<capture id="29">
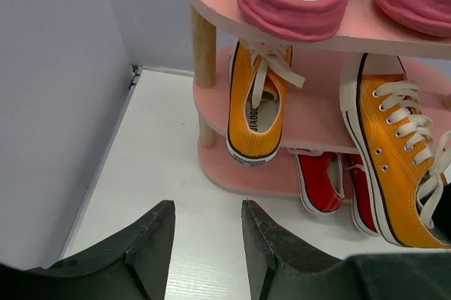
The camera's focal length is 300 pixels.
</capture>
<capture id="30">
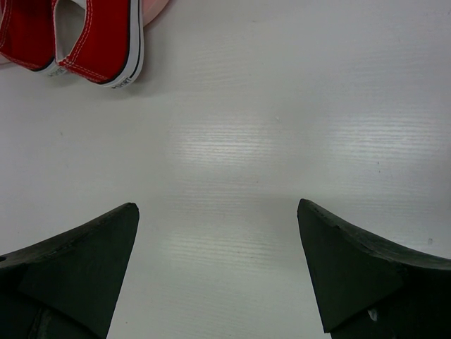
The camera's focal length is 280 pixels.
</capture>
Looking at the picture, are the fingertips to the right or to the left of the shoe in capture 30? right
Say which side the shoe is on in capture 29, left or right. right
